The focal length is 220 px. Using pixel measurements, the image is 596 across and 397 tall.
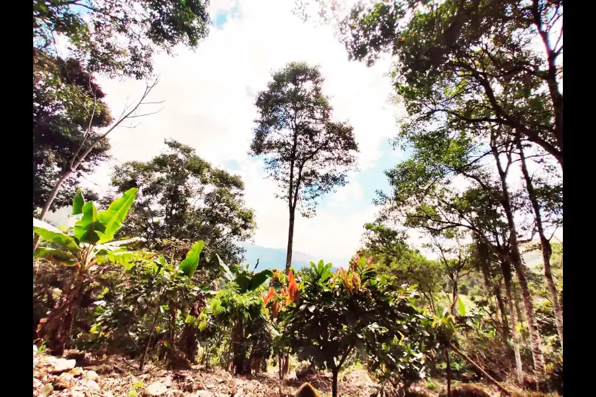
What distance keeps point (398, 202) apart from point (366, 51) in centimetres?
327

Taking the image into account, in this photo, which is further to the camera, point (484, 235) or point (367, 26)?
point (484, 235)

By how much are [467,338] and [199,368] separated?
4.78 m

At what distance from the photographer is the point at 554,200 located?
6.31ft

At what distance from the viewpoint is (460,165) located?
10.9 ft

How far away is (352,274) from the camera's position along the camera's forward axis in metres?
1.73

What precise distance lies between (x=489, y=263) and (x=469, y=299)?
3876 millimetres

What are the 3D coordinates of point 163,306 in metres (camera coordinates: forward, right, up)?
(2.02, -1.21, -0.98)

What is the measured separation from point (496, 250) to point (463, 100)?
314cm

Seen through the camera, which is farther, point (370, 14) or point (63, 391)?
point (370, 14)

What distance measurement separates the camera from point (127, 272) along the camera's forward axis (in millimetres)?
2123

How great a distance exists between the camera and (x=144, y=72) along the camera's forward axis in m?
2.35

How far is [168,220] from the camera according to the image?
6.46 meters

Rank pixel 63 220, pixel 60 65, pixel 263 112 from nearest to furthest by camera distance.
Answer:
pixel 60 65
pixel 63 220
pixel 263 112

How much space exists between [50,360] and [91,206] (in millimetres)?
984

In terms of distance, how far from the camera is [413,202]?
14.7 feet

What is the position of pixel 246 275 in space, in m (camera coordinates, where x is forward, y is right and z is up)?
(2.70, -0.63, -0.93)

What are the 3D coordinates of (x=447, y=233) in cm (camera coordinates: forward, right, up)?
(483, 325, -75)

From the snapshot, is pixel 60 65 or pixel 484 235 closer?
pixel 60 65

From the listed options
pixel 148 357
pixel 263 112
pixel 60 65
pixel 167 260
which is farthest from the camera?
pixel 263 112

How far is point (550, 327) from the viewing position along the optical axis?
4645 millimetres

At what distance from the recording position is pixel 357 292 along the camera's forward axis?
1754 mm

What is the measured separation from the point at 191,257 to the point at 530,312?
521 centimetres
